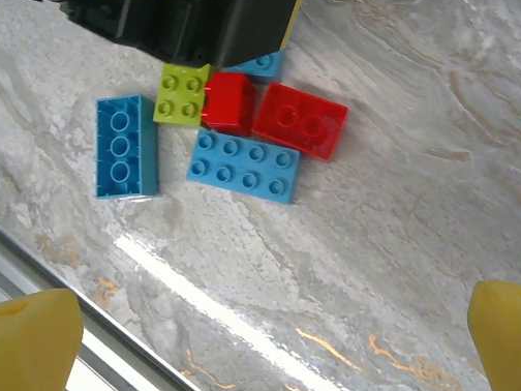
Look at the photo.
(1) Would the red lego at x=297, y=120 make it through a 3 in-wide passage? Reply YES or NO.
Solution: YES
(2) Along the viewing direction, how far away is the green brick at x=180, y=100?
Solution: 9.9 in
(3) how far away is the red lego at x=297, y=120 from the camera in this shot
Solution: 9.1 in
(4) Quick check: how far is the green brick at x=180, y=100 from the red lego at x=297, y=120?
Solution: 3.0 in
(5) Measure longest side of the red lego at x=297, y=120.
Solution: 1.9 in
